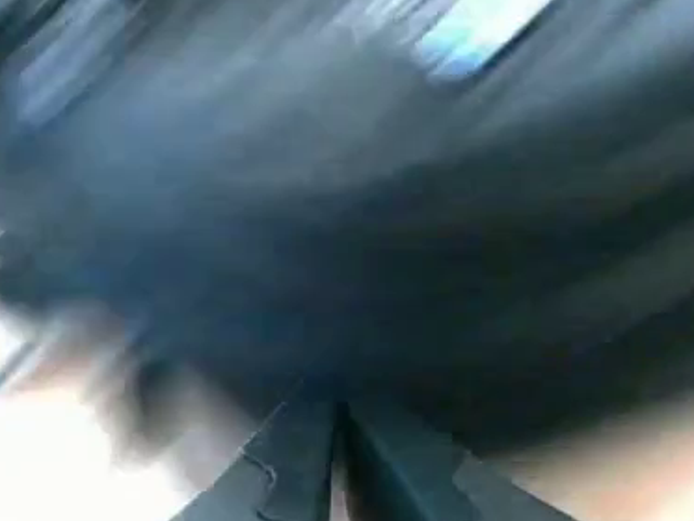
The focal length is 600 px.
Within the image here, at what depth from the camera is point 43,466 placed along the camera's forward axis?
0.154 m

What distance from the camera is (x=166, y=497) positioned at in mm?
144

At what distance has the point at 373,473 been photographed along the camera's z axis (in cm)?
7.7

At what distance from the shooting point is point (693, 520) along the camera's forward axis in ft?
0.439

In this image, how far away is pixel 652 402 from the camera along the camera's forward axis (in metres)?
0.146

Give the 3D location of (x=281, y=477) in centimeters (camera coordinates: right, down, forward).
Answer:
(-0.7, 2.4, 6.5)

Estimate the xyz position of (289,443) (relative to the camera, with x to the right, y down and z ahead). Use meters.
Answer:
(-0.007, 0.023, 0.073)

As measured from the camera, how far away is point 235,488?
0.203ft

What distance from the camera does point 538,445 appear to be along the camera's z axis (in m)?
0.147

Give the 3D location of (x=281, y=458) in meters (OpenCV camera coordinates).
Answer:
(-0.008, 0.023, 0.069)

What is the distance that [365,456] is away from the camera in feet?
0.265

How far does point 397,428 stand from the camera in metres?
0.081
